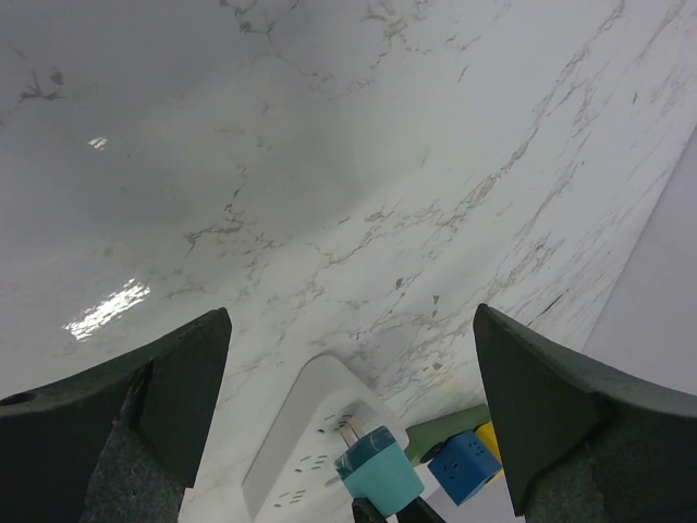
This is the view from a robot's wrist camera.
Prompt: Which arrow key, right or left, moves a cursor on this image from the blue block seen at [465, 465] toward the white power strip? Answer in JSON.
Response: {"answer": "left"}

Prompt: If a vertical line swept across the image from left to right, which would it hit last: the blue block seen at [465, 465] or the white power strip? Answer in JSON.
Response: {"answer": "the blue block"}

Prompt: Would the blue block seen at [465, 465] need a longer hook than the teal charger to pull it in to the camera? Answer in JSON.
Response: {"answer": "yes"}

